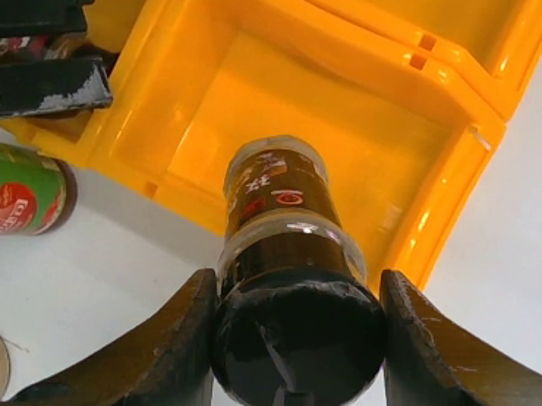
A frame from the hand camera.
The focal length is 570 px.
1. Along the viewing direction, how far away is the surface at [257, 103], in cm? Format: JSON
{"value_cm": 35}
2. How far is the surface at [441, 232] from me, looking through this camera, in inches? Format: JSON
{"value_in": 12}
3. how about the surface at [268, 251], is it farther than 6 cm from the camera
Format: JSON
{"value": true}
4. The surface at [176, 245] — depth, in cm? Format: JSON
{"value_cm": 36}
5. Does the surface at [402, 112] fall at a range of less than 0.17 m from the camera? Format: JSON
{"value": false}
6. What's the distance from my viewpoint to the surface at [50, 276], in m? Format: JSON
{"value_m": 0.37}
